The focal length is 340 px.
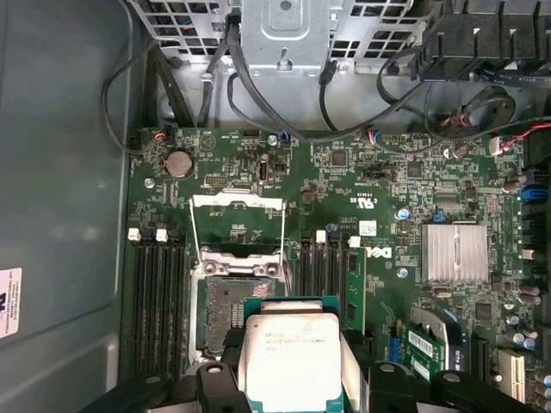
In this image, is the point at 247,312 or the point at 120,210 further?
the point at 120,210

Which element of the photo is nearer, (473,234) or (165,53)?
(473,234)

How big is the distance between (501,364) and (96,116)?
0.33 meters

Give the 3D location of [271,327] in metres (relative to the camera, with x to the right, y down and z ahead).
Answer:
(-0.001, 0.054, 0.156)

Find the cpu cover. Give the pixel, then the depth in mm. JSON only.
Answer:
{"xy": [238, 200], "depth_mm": 261}

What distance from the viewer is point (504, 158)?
0.857ft

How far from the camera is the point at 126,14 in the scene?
0.848 feet

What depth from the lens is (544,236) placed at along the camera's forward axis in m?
0.24

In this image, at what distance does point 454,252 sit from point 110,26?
11.50 inches

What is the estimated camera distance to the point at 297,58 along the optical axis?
0.606ft

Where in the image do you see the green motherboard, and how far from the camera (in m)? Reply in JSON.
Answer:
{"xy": [362, 186], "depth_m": 0.262}

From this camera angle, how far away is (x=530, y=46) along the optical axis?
0.19m

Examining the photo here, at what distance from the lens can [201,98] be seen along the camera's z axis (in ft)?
0.94

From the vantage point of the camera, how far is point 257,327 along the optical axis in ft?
0.51

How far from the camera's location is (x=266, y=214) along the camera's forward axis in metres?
0.26

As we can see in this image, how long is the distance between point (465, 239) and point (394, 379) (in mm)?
182

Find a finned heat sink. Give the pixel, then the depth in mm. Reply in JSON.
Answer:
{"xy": [452, 252], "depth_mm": 248}

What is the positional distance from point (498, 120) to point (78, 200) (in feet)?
0.99

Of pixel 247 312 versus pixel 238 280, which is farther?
pixel 238 280

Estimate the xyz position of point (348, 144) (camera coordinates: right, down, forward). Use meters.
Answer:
(0.058, -0.051, 0.264)
